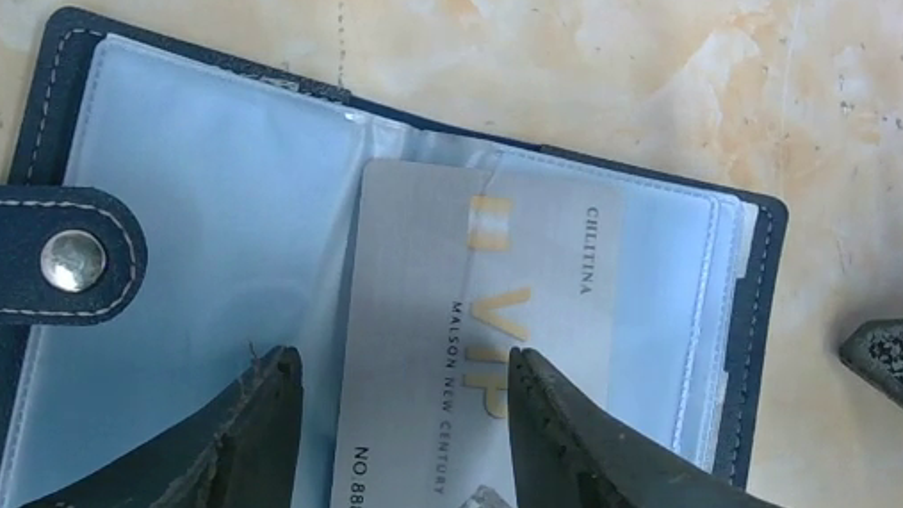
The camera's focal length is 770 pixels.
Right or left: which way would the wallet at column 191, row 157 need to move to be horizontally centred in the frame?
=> right
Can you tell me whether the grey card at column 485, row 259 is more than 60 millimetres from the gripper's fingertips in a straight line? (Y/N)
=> N
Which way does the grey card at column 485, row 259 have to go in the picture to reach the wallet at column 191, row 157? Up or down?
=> up
